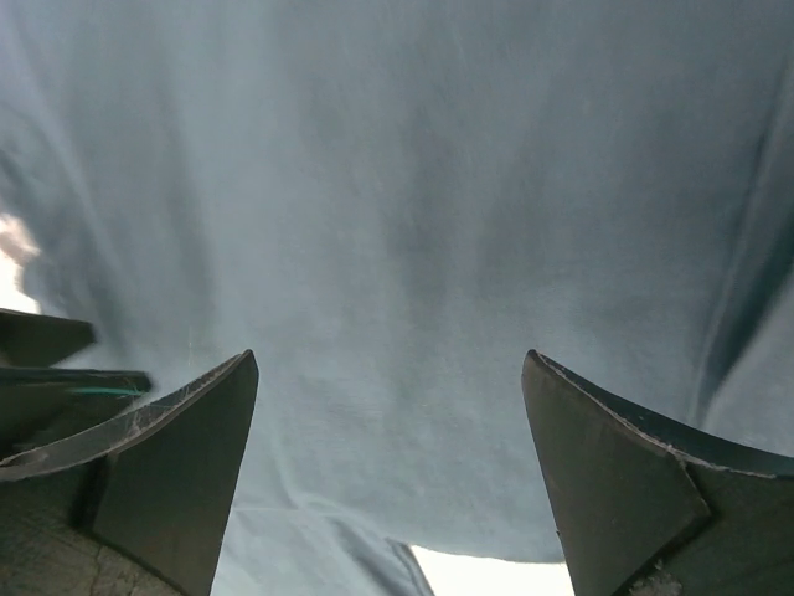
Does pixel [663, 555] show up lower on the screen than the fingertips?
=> Yes.
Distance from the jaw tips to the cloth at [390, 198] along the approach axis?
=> The cloth at [390, 198] is 7.7 cm ahead.
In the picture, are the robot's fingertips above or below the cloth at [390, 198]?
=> In the picture, the robot's fingertips are below the cloth at [390, 198].
